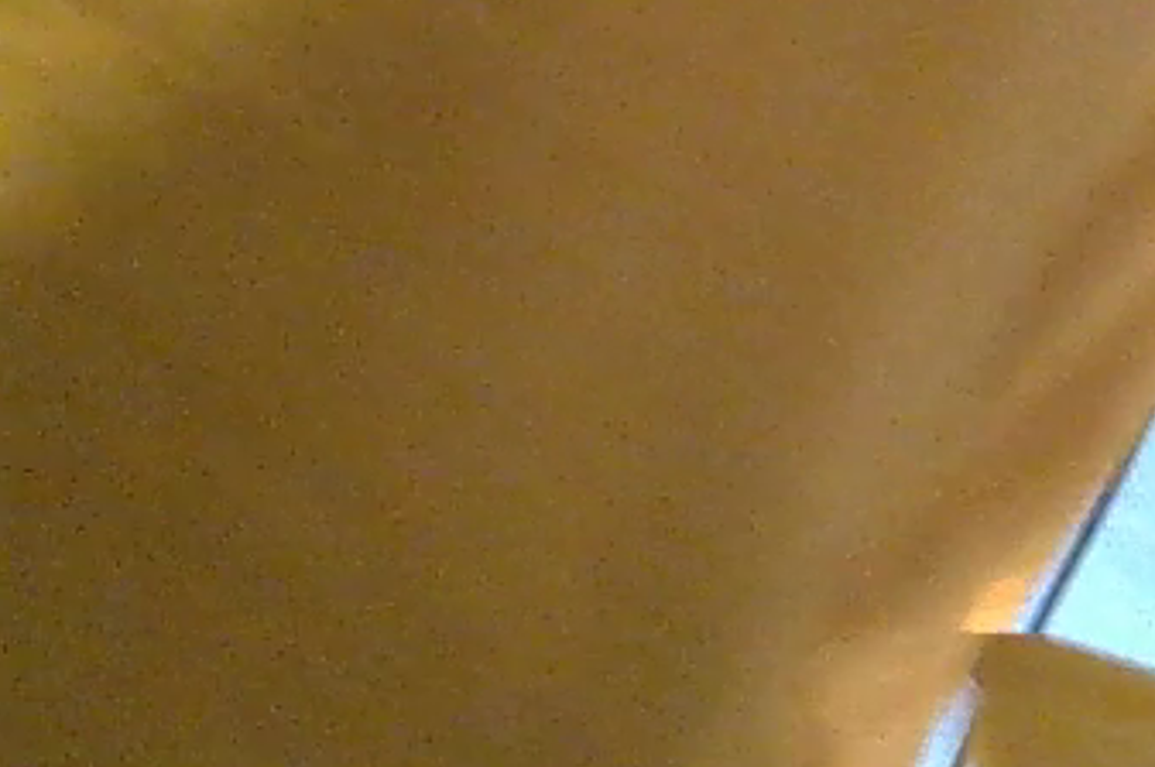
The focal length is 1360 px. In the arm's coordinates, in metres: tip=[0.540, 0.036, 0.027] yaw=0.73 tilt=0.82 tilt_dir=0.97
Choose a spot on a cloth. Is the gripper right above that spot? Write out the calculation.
Cloth: pixel (457, 42)
Going straight down, the gripper lands at: (520, 600)
Gap right in the image ≈ -0.002 m
Gap up in the image ≈ 0.044 m
Image right, in the arm's axes = (cos(yaw), sin(yaw)) = (cos(0.73), sin(0.73)) = (0.745, 0.667)
Image up, in the arm's axes = (-sin(yaw), cos(yaw)) = (-0.667, 0.745)
Move = gap right × image right + gap up × image up = -0.002 × (0.745, 0.667) + 0.044 × (-0.667, 0.745) = (-0.031, 0.031) m
Goal = tip + move = (0.540, 0.036) + (-0.031, 0.031) = (0.509, 0.067) m
Length of the move = √((-0.031)² + 0.031²) = 0.044 m
Lined up (within 0.02 m)? 0.044 ≥ 0.02, so no
